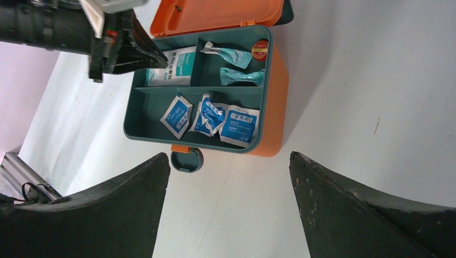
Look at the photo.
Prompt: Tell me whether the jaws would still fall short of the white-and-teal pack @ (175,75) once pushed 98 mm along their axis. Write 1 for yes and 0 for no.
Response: 1

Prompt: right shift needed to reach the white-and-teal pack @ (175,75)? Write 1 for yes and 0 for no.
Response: 0

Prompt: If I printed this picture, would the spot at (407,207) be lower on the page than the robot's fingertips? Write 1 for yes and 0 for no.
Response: 1

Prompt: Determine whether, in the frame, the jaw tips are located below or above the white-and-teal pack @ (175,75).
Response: below

